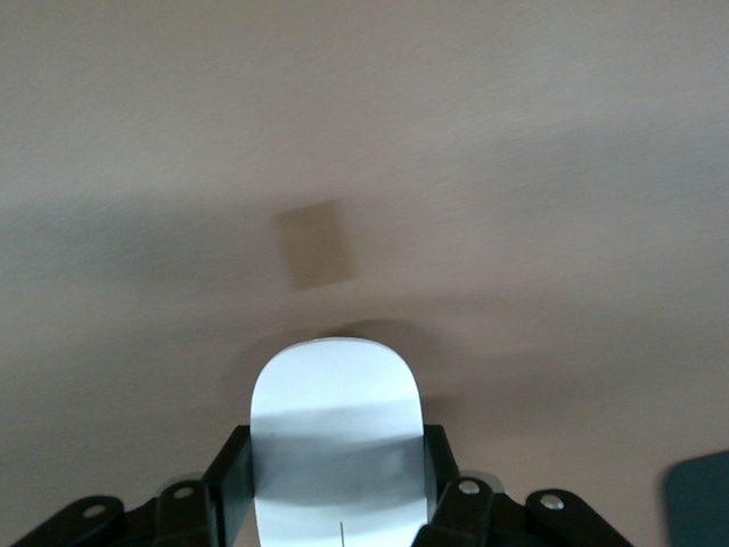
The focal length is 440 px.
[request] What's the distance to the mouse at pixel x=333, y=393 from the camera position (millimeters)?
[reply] 146
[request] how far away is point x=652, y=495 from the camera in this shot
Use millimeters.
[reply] 190
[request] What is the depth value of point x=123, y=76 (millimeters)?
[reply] 149
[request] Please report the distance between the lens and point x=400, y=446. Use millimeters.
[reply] 147
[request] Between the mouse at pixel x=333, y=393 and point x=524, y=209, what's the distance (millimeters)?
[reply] 96
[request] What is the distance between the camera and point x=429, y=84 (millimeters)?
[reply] 153
